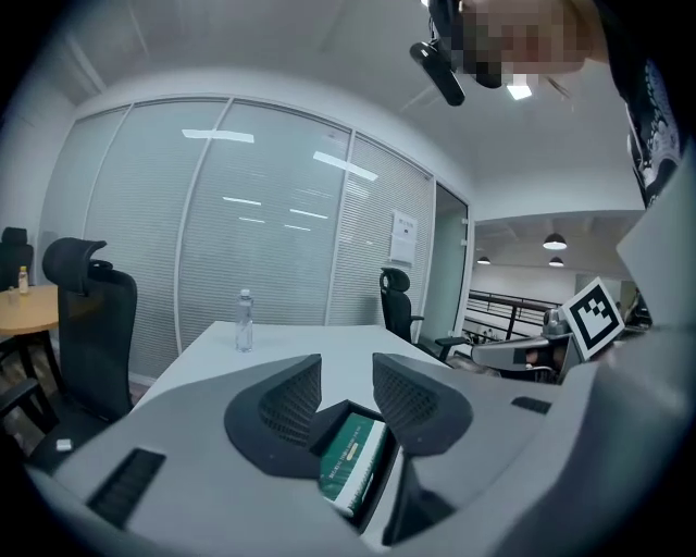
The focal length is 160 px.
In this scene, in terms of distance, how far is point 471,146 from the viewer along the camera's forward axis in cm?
203.2

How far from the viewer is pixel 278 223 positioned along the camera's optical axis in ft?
3.468

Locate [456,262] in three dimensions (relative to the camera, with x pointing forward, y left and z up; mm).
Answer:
(2152, -1626, 211)

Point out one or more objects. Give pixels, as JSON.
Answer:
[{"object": "tissue pack", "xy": [353, 462]}, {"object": "clear water bottle", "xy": [245, 321]}]

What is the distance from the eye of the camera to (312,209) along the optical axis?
1143 millimetres

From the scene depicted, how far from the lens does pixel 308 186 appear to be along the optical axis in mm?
1115

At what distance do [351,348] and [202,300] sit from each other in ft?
3.304

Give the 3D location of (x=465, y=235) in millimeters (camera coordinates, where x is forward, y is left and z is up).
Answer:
(2106, -1802, 624)

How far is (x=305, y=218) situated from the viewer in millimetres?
1127

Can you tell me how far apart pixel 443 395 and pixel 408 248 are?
5.334ft

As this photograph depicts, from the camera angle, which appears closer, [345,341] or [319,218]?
[345,341]

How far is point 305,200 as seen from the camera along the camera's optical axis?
1116 mm

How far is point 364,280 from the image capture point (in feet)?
4.496

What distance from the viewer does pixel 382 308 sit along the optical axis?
147.3cm

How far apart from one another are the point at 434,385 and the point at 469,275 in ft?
8.891

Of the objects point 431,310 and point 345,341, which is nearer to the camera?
point 345,341

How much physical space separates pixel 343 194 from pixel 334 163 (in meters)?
0.276

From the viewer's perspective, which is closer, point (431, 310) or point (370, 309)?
point (370, 309)
